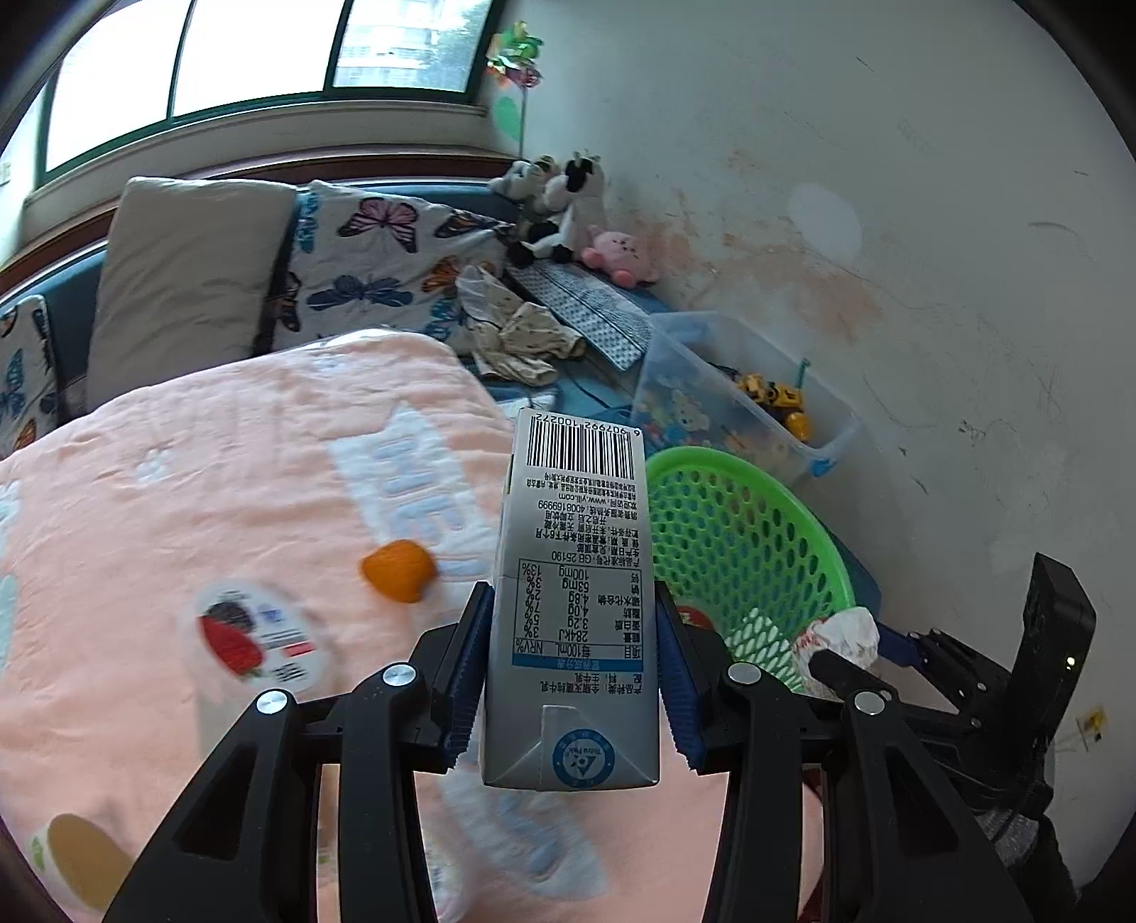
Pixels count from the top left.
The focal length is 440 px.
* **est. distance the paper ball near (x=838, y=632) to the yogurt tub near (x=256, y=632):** 30.1 cm.
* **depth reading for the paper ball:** 18.8 cm.
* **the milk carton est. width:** 4.0 cm.
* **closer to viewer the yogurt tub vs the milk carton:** The milk carton.
